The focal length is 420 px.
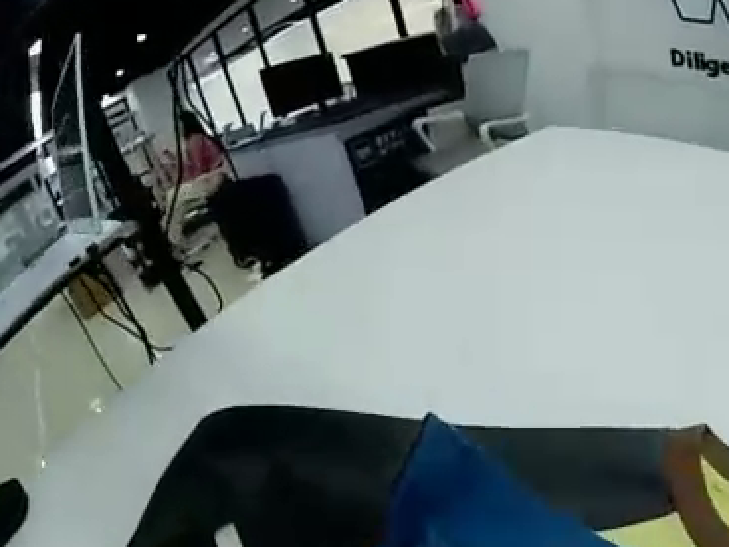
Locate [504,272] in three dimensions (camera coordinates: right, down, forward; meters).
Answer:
(0.117, -0.004, 0.341)

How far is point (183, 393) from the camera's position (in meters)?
0.319

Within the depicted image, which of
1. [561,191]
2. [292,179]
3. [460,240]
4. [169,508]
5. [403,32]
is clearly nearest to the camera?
[169,508]

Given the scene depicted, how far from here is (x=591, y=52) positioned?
70.01 inches

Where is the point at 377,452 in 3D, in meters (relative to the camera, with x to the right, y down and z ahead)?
(0.006, 0.092, 0.201)

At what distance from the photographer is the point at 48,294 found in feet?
1.206

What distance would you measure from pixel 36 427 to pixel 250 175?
2.086m

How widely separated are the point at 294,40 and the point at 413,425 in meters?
4.769

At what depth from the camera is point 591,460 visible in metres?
0.163

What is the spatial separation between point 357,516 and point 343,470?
0.089 feet

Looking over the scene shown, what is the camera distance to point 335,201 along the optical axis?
2188 mm

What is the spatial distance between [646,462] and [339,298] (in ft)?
0.930

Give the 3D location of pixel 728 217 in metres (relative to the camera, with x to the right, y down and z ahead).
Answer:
(0.409, -0.097, 0.346)

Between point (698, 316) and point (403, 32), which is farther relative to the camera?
point (403, 32)

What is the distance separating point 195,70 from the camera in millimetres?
5196

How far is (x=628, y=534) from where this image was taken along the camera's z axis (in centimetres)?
12.5

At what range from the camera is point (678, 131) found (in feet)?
2.301

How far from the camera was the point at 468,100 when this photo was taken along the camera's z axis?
81.45 inches

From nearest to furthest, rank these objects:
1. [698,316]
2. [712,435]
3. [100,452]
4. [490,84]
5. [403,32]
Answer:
[712,435]
[698,316]
[100,452]
[490,84]
[403,32]

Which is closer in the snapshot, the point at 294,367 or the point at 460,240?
the point at 294,367

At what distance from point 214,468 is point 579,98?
7.964 ft

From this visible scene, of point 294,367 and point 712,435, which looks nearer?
point 712,435

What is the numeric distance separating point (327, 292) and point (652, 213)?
14.29 inches
